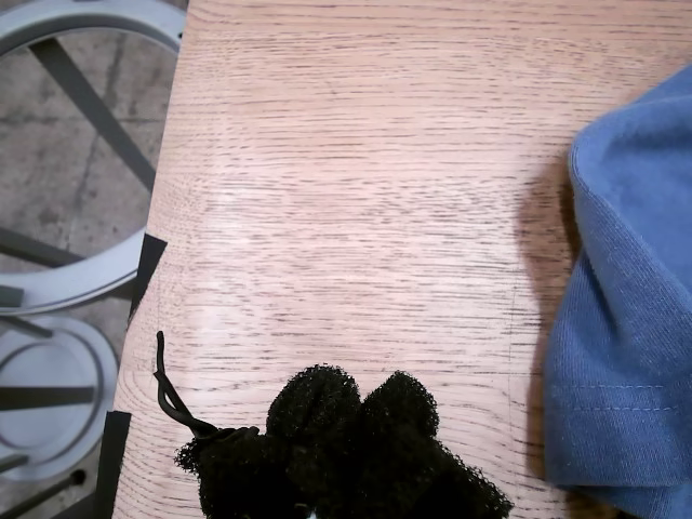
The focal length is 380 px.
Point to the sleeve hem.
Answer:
(614, 446)

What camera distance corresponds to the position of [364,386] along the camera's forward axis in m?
0.14

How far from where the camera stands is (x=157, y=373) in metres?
0.15

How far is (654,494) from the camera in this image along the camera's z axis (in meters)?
0.10

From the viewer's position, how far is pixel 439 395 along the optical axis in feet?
0.46
